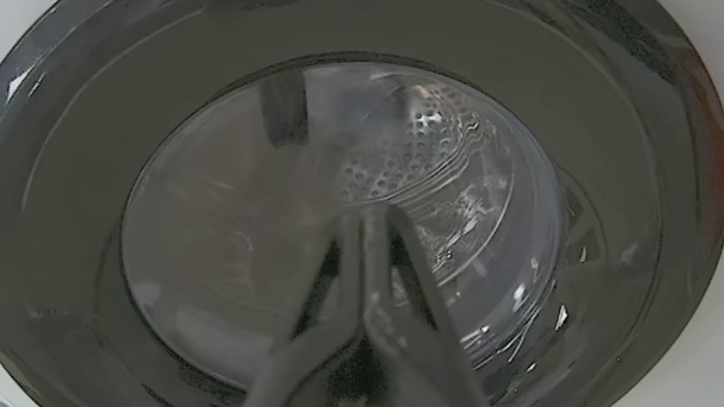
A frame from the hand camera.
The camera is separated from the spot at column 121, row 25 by 0.30 m.
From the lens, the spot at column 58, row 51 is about 0.30 m away.
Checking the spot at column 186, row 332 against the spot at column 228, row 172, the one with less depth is the spot at column 228, row 172.
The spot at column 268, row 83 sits 0.37 m from the camera.
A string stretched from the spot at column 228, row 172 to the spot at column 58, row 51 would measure 0.14 m.
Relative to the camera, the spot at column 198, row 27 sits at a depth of 0.30 m.
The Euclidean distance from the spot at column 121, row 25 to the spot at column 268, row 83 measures 0.10 m.
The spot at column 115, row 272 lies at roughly 0.42 m from the camera.
